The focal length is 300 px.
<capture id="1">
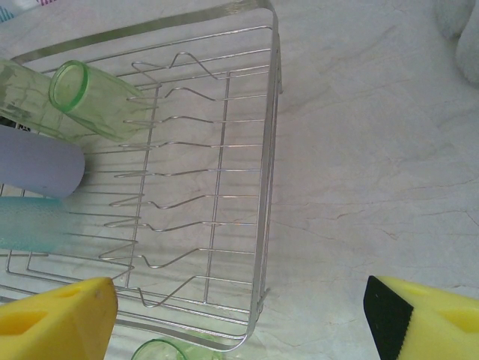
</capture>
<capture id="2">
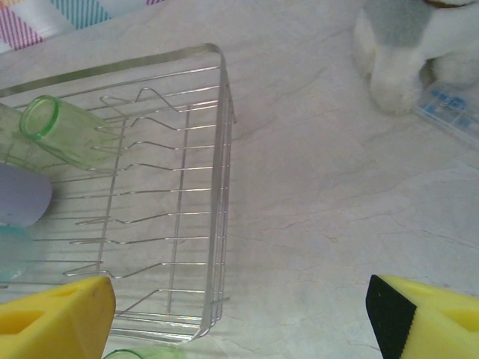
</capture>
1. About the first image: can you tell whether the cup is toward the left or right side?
left
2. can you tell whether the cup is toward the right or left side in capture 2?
left
